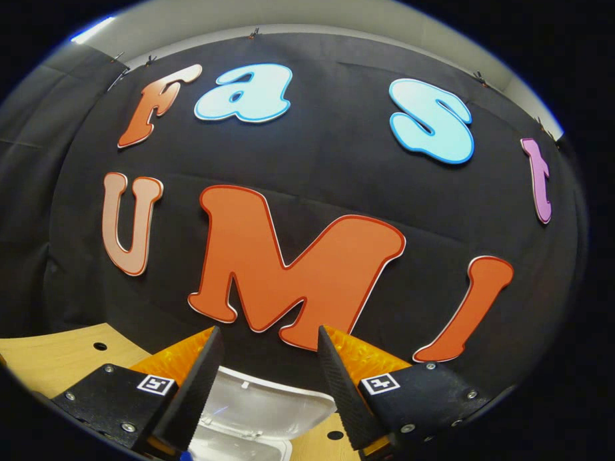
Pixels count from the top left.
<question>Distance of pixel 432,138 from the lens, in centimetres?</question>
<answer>It's about 29.5 centimetres away.</answer>
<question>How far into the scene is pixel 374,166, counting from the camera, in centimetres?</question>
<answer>Depth: 31.1 centimetres.</answer>
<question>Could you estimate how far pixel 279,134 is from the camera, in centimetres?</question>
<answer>Roughly 33.2 centimetres.</answer>
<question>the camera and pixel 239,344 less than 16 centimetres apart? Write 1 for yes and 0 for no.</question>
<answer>0</answer>
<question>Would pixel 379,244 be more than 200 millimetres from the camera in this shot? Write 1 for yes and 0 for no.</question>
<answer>1</answer>
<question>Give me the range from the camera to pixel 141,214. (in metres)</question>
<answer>It's 0.382 metres away.</answer>
